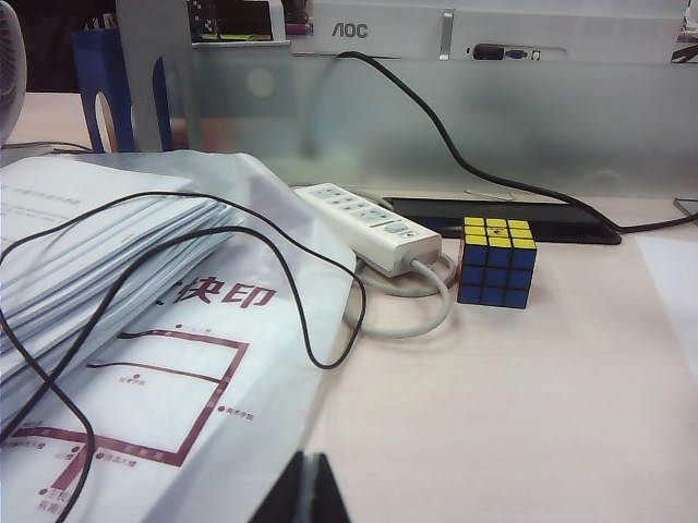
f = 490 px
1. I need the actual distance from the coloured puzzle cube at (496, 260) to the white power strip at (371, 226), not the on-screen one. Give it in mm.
Approximately 124 mm.
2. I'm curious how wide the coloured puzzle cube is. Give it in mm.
Approximately 57 mm.
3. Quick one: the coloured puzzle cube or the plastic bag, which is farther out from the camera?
The coloured puzzle cube.
